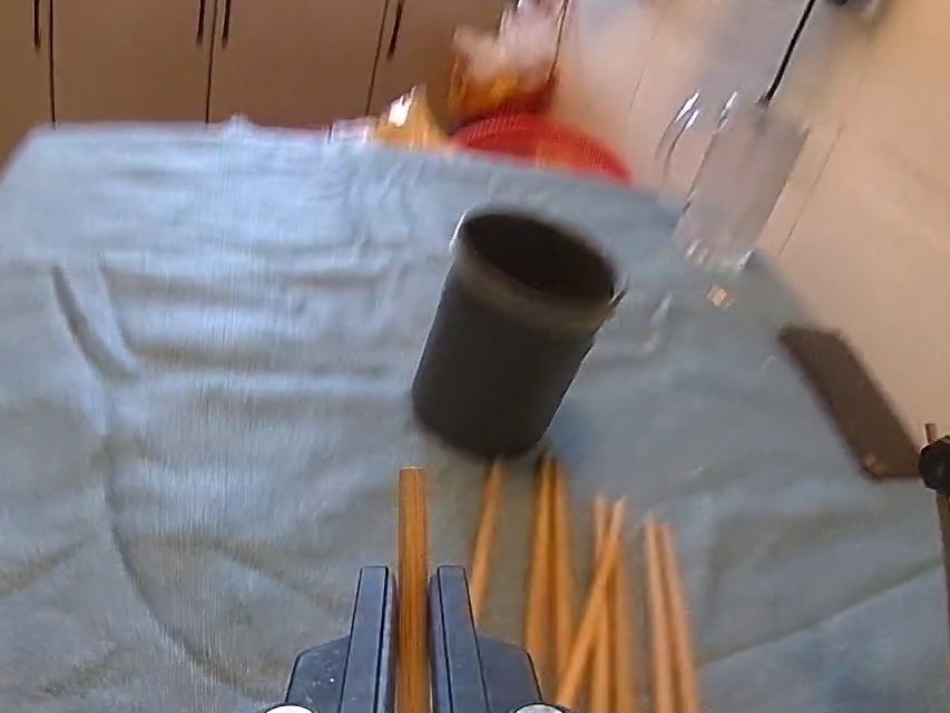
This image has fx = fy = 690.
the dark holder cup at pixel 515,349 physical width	2.8 in
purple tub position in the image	Purple tub not visible
